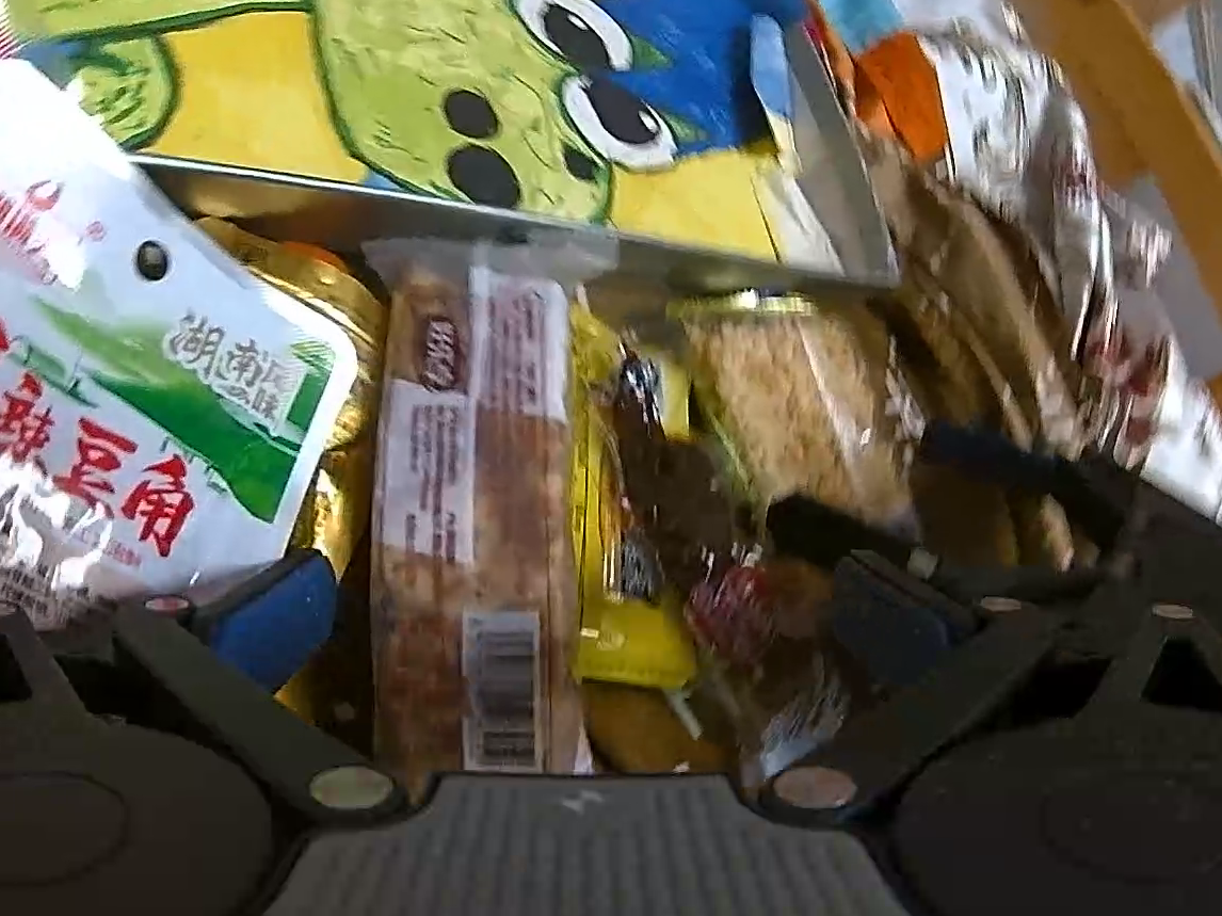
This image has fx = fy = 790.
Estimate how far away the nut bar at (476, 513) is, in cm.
15.1
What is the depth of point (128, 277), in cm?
11.8
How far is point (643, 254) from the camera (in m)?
0.212
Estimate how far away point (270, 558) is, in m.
0.128
